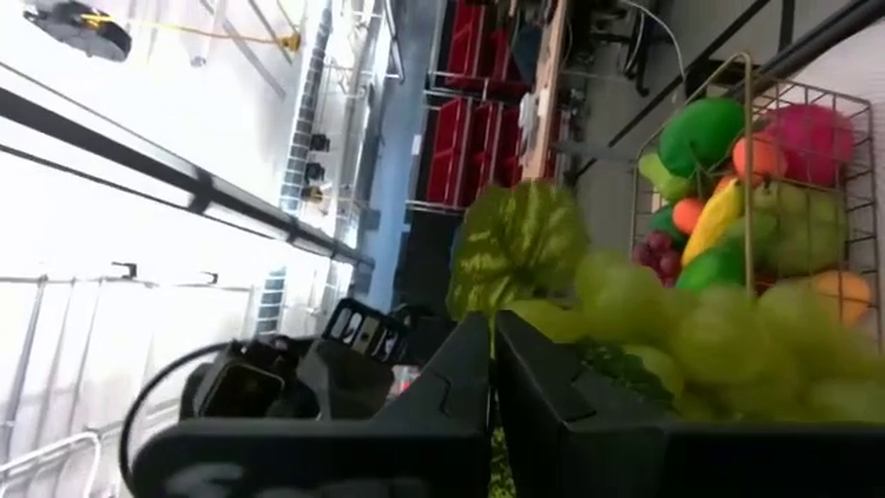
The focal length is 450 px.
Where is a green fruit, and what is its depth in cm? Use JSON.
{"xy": [699, 136], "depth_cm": 41.2}
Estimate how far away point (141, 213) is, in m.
2.736
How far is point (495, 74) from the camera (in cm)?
459.2
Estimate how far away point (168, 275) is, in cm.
303.5
